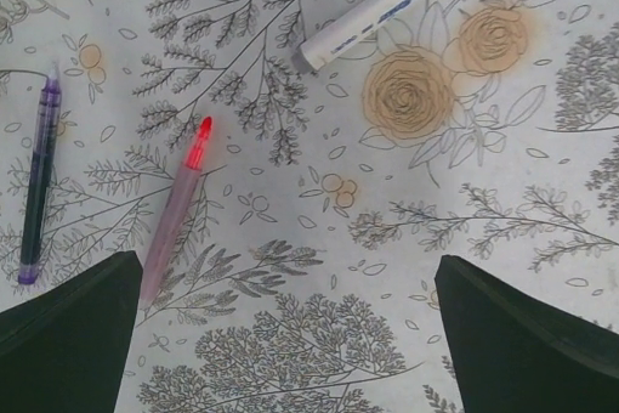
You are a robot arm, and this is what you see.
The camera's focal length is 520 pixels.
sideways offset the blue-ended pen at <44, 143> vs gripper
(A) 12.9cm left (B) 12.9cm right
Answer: A
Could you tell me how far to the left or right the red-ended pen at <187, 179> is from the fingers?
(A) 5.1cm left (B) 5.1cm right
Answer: A
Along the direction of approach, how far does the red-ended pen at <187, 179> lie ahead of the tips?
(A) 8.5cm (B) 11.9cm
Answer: A
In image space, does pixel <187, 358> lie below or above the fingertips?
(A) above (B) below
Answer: B
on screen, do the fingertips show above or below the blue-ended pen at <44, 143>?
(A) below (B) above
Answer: A
